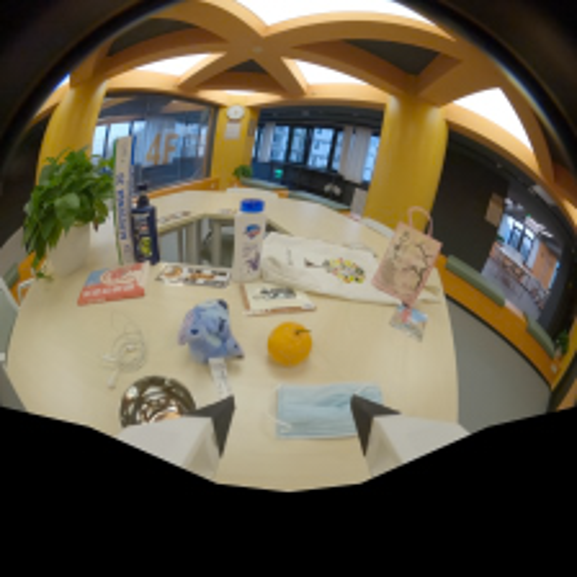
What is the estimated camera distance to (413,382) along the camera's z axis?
36.4cm

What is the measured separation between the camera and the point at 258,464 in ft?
0.721

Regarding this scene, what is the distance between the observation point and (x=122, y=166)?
0.390 m

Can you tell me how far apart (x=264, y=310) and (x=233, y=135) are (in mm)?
4659

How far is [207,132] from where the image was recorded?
354.7 cm

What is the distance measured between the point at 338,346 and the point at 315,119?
5.151 meters

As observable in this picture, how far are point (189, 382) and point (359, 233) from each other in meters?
1.051

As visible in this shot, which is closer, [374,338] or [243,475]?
[243,475]

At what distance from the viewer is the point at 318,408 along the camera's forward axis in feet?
0.974

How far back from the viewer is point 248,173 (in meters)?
4.173

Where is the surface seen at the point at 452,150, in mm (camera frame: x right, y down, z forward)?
(2783, -2379, 2423)

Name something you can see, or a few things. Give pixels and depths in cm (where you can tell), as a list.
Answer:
- cream table (426,387): 35.4 cm
- small paper bag (405,271): 58.8 cm
- metal bowl (155,400): 21.4 cm
- red booklet (112,284): 43.9 cm
- orange (289,343): 34.6 cm
- potted plant (65,207)

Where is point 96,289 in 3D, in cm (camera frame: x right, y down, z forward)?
(-48.4, -0.1, 40.9)

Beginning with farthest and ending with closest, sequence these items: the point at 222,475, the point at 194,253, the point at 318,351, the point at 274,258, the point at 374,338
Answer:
the point at 194,253 > the point at 274,258 > the point at 374,338 > the point at 318,351 > the point at 222,475

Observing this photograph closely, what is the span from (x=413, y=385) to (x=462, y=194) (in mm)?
3886

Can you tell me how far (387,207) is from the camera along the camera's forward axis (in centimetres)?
227.5

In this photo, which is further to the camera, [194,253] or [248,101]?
[248,101]

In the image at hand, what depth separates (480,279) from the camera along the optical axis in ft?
7.275
